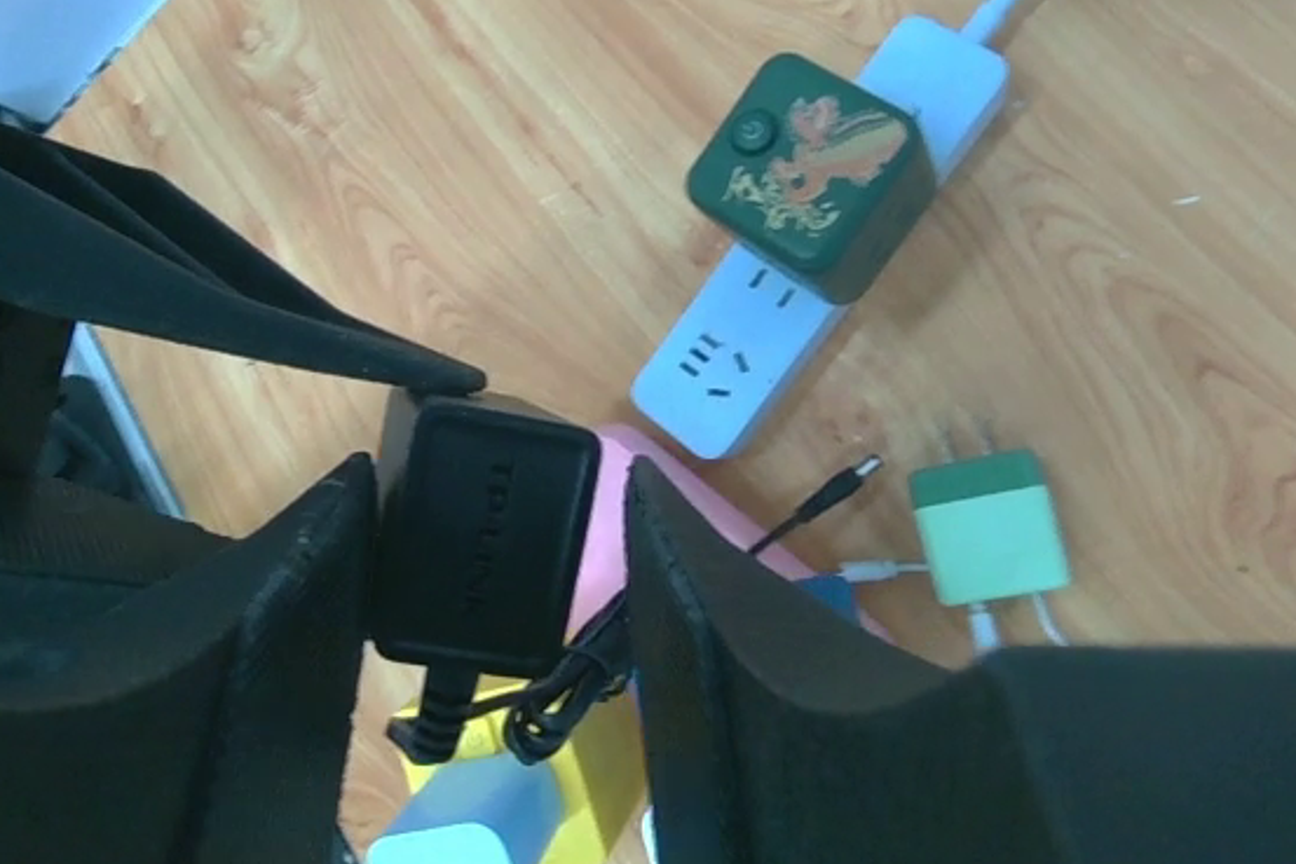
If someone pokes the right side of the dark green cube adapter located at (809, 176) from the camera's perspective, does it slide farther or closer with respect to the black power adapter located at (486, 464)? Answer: closer
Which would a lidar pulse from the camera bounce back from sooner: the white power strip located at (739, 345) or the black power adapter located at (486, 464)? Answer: the black power adapter
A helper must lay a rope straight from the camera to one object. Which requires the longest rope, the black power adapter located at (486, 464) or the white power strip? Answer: the white power strip
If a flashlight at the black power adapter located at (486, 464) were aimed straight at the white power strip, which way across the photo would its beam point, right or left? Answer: right
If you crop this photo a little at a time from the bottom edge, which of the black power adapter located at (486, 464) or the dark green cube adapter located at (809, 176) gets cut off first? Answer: the black power adapter
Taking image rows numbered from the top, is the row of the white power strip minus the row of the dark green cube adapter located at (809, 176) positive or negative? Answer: positive
